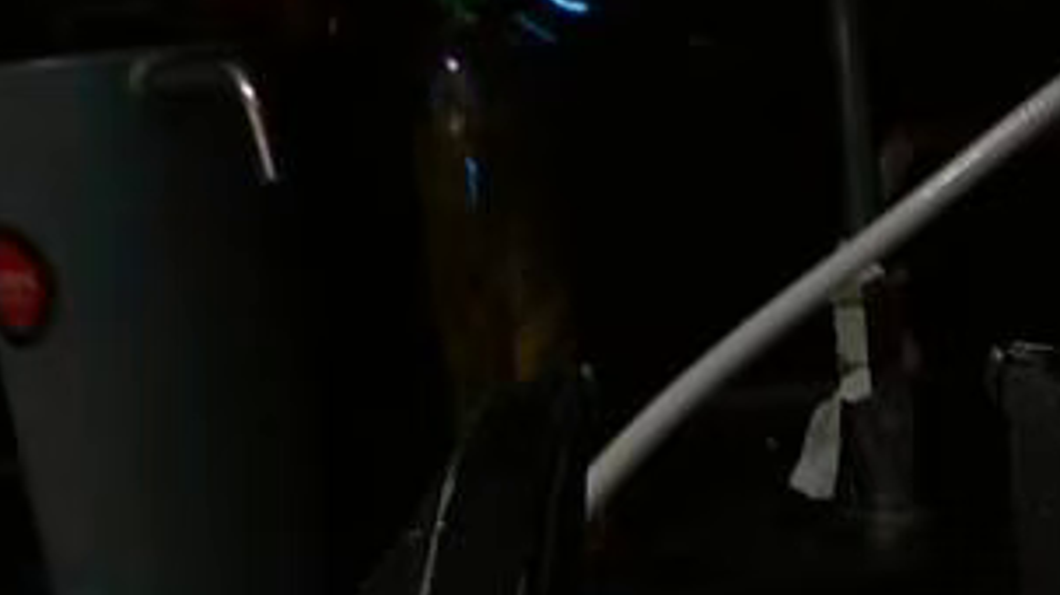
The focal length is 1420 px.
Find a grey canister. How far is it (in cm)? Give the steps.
Location: (117, 176)
Edge pixels: (6, 382), (293, 318)
Apparent span = √((293 - 6)² + (382 - 318)²) = 294 px
Actual span ≈ 11.1 cm
Depth = focal length · actual span / apparent span = 1420 · 11.1 / 294 = 53.6 cm
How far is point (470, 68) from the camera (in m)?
0.573
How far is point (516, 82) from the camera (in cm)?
58.0
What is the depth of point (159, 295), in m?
0.536
